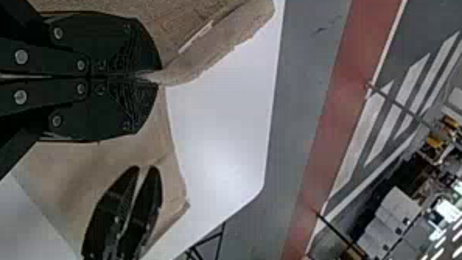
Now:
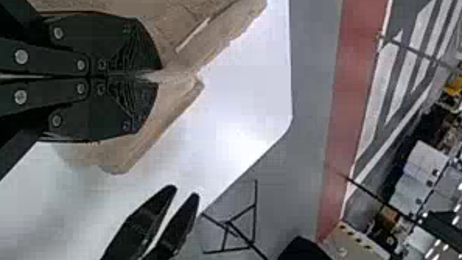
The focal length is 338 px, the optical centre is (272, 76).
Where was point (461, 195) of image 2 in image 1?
[430, 245]
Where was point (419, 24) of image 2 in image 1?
[409, 77]
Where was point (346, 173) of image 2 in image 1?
[317, 209]
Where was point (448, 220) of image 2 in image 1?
out of view
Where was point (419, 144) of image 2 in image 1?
[394, 190]
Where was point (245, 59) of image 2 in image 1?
[228, 144]
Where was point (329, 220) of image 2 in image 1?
[294, 253]
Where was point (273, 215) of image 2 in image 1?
[238, 243]
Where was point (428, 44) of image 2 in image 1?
[414, 100]
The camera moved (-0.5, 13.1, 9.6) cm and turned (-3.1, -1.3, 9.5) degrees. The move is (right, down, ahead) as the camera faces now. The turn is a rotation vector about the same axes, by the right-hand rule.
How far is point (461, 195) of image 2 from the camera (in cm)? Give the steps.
In image 1: (430, 245)
Lens distortion: small
Corrected for the turn = (430, 245) rotated by (3.1, 1.3, -9.5) degrees = (460, 196)
Shift in x = 460 - 461 = -1 px, too small to triangulate
Depth ≈ 1015.8 cm
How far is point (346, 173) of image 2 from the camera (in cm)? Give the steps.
In image 1: (317, 209)
Lens distortion: small
Corrected for the turn = (317, 209) rotated by (3.1, 1.3, -9.5) degrees = (343, 179)
Shift in y = 179 - 173 = 6 px, too small to triangulate
Depth ≈ 525.3 cm
